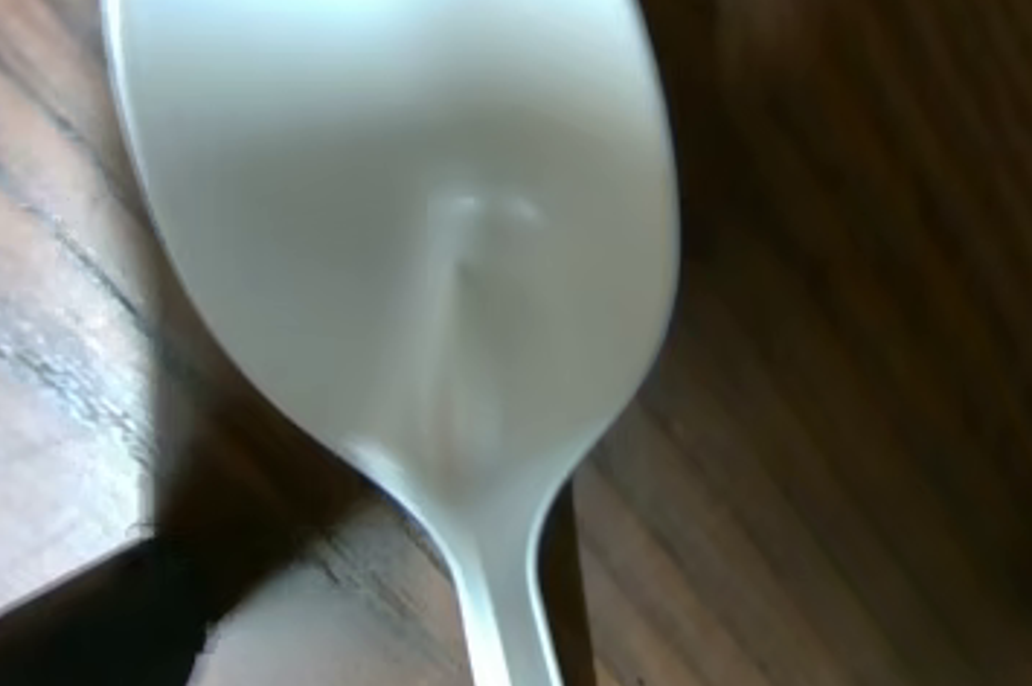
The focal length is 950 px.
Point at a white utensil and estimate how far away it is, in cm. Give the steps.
Position in the image: (390, 100)
Edge pixels: (192, 296), (672, 176)
Size in the image = √((672 − 192)² + (296 − 176)²) = 495 px
Physical size ≈ 3.9 cm
Distance from the camera = focal length × physical size ÷ size in the image = 950 × 3.9 ÷ 495 = 7.5 cm
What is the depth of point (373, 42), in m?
0.067
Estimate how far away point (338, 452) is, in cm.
8.3
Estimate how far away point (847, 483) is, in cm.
9.0
